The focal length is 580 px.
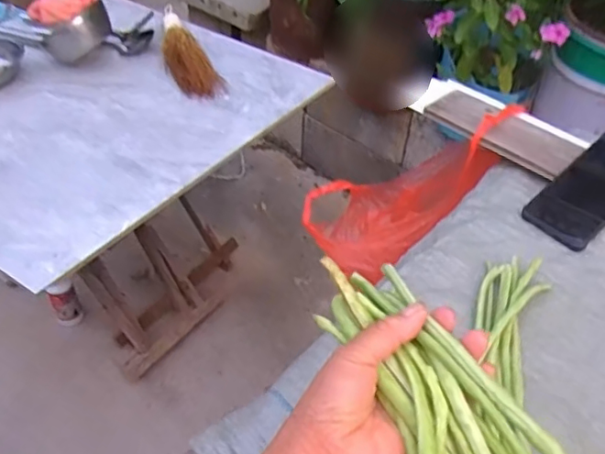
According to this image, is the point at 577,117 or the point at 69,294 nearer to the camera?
the point at 577,117

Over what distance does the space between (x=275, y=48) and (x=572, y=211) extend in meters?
1.301

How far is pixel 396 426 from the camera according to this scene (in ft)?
1.108

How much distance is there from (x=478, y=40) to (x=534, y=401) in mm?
928

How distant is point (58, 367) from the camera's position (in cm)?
134.3

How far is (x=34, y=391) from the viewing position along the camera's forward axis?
1288 mm

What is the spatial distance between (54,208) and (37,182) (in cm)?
8.0

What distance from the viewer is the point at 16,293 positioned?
1.481 m

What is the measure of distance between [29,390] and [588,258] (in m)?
1.188

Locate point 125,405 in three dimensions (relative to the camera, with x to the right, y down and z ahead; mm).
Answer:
(-387, 391, 1247)

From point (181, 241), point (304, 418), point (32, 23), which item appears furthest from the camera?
point (181, 241)

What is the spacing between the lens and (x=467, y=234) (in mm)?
638

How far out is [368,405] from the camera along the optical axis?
0.332m

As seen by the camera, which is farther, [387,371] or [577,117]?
[577,117]

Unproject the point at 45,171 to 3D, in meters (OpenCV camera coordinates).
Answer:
(-0.458, -0.096, 1.055)

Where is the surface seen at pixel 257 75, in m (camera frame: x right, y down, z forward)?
(-0.100, -0.332, 1.318)

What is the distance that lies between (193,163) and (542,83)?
31.85 inches

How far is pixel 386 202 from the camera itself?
3.175ft

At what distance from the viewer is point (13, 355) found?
1384mm

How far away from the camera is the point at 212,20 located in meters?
2.182

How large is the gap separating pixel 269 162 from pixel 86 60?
29.92 inches

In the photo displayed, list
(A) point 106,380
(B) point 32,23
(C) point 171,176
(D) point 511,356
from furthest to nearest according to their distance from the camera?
1. (B) point 32,23
2. (A) point 106,380
3. (C) point 171,176
4. (D) point 511,356
